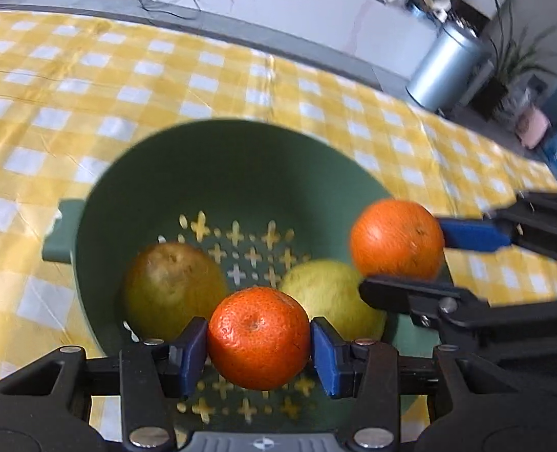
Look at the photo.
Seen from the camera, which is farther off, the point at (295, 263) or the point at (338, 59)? the point at (338, 59)
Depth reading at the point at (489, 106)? 180 cm
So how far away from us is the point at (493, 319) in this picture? 12 cm
